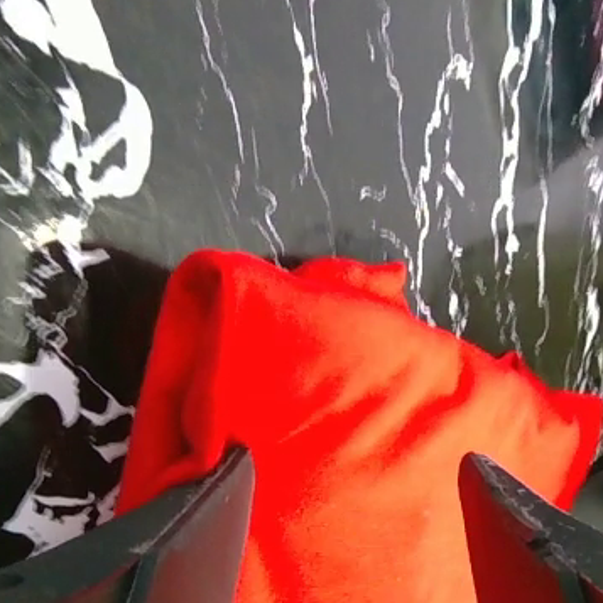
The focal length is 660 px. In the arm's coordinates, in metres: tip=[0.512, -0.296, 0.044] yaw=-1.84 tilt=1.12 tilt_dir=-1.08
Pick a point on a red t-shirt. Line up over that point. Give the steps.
Red t-shirt: pixel (357, 407)
Spot straight below the gripper: (315, 456)
Error right in the image ≈ 0.015 m
Error up in the image ≈ 0.009 m
Image right, in the arm's axes = (cos(yaw), sin(yaw)) = (cos(-1.84), sin(-1.84)) = (-0.266, -0.964)
Image up, in the arm's axes = (-sin(yaw), cos(yaw)) = (0.964, -0.266)
Move = error right * image right + error up * image up = 0.015 * (-0.266, -0.964) + 0.009 * (0.964, -0.266) = (0.005, -0.017) m
Target = tip + move = (0.512, -0.296) + (0.005, -0.017) = (0.517, -0.313) m
Length of the move = sqrt(0.005^2 + (-0.017)^2) = 0.018 m
Lined up before moving (within 0.02 m)? 0.018 < 0.02, so yes
